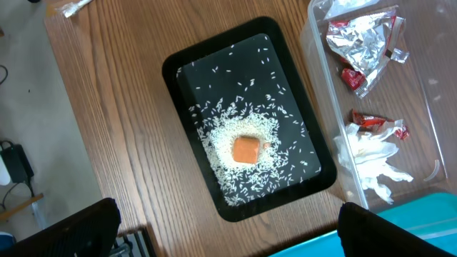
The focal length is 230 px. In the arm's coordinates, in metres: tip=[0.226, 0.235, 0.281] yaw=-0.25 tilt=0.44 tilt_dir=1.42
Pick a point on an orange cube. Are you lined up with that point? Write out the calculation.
Orange cube: pixel (246, 145)
Where the gripper would land: (236, 148)
Error right in the image ≈ 0.016 m
Error up in the image ≈ 0.005 m
Image right, in the arm's axes = (cos(yaw), sin(yaw)) = (cos(-0.25), sin(-0.25)) = (0.969, -0.247)
Image up, in the arm's axes = (-sin(yaw), cos(yaw)) = (0.247, 0.969)
Move = error right · image right + error up · image up = 0.016 · (0.969, -0.247) + 0.005 · (0.247, 0.969) = (0.017, 0.001) m
Goal = tip + move = (0.226, 0.235) + (0.017, 0.001) = (0.243, 0.236) m
Length of the move = √(0.017² + 0.001²) = 0.017 m
Lined up (within 0.02 m)? 0.017 < 0.02, so yes
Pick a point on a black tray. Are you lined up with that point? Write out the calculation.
Black tray: pixel (262, 25)
Where the gripper would land: (236, 148)
Error right in the image ≈ 0.039 m
Error up in the image ≈ 0.195 m
Image right, in the arm's axes = (cos(yaw), sin(yaw)) = (cos(-0.25), sin(-0.25)) = (0.969, -0.247)
Image up, in the arm's axes = (-sin(yaw), cos(yaw)) = (0.247, 0.969)
Move = error right · image right + error up · image up = 0.039 · (0.969, -0.247) + 0.195 · (0.247, 0.969) = (0.086, 0.179) m
Goal = tip + move = (0.226, 0.235) + (0.086, 0.179) = (0.312, 0.414) m
Length of the move = √(0.086² + 0.179²) = 0.199 m
Lined up (within 0.02 m)? 0.199 ≥ 0.02, so no
